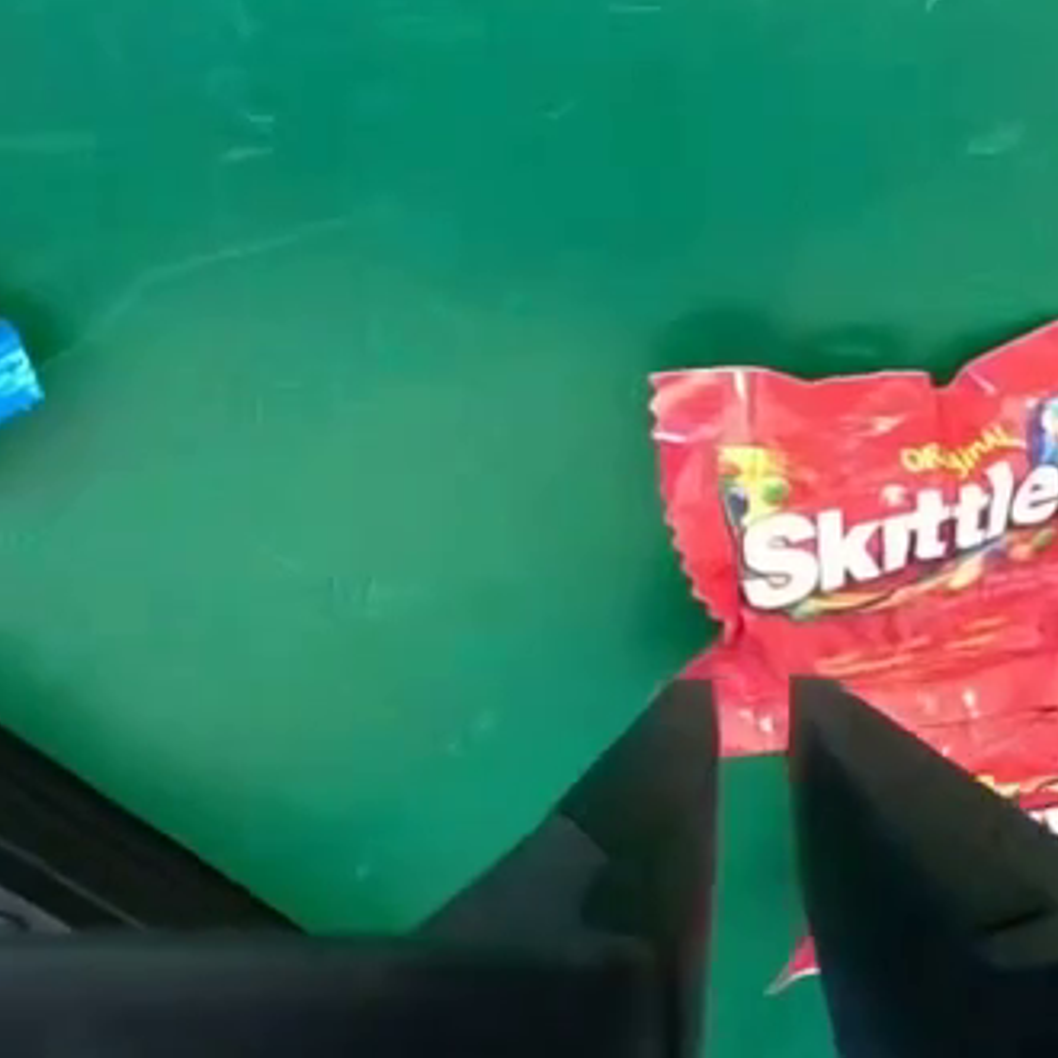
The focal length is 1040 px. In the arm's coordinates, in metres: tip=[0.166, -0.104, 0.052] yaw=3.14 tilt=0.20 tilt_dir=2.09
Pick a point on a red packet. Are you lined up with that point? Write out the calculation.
Red packet: at (905, 517)
Spot straight below the gripper: (707, 528)
Error right in the image ≈ 0.028 m
Error up in the image ≈ 0.001 m
Image right, in the arm's axes = (cos(yaw), sin(yaw)) = (cos(3.14), sin(3.14)) = (-1.000, 0.002)
Image up, in the arm's axes = (-sin(yaw), cos(yaw)) = (-0.002, -1.000)
Move = error right × image right + error up × image up = 0.028 × (-1.000, 0.002) + 0.001 × (-0.002, -1.000) = (-0.028, -0.001) m
Target = tip + move = (0.166, -0.104) + (-0.028, -0.001) = (0.138, -0.105) m
Length of the move = √((-0.028)² + (-0.001)²) = 0.028 m
Lined up (within 0.02 m)? 0.028 ≥ 0.02, so no
